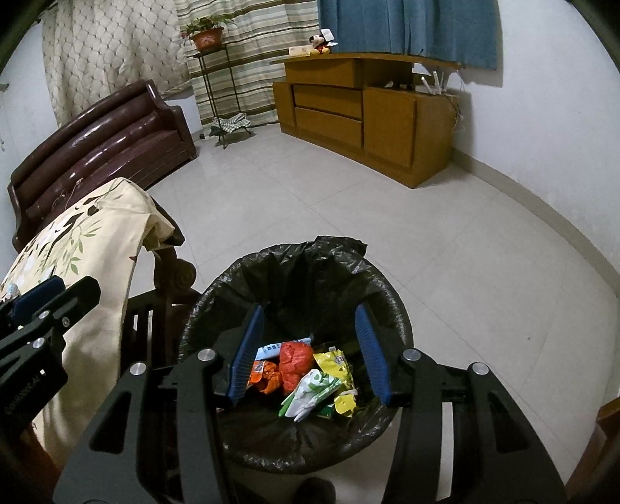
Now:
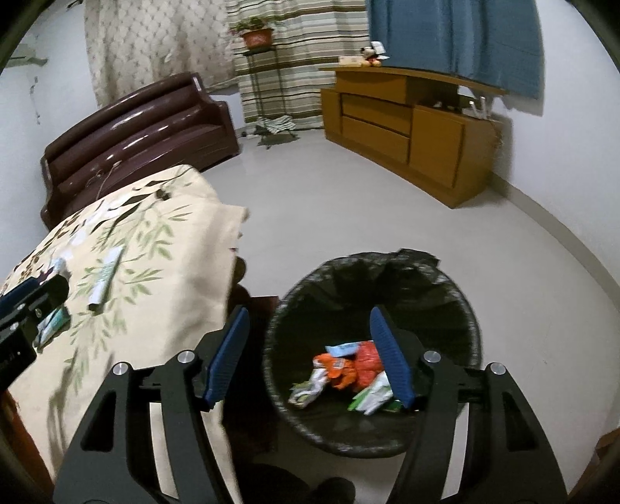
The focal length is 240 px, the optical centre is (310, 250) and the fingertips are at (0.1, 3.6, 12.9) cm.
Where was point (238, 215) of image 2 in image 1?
[140, 223]
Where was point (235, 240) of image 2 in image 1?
[135, 248]
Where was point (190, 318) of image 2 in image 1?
[85, 328]
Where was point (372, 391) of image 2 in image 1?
[296, 397]
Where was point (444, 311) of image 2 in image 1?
[368, 305]
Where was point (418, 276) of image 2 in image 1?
[334, 266]
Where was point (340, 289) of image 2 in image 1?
[253, 287]
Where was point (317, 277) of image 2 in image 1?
[227, 277]
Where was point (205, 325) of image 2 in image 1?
[101, 334]
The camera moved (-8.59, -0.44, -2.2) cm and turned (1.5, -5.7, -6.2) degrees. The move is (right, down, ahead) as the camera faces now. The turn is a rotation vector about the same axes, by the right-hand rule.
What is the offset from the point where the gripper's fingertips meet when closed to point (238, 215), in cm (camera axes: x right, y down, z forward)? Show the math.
In image 1: (140, 223)
Lens distortion: too large to triangulate
Depth by eye ~ 26.8 cm
Right of the camera ~ -8.3 cm
Down from the camera ~ -4.1 cm
From the fingertips = (right, down, depth) - fingertips = (-8.3, -4.1, 26.8) - (0.1, 3.6, 12.9) = (-8.4, -7.7, 13.9) cm
Between the fingers? no
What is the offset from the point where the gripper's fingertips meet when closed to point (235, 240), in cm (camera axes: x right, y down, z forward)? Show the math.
In image 1: (135, 248)
Lens distortion: too large to triangulate
Depth by eye ~ 24.6 cm
Right of the camera ~ -7.9 cm
Down from the camera ~ -1.0 cm
From the fingertips = (right, down, depth) - fingertips = (-7.9, -1.0, 24.6) - (0.1, 3.6, 12.9) = (-8.0, -4.6, 11.7) cm
Between the fingers? no
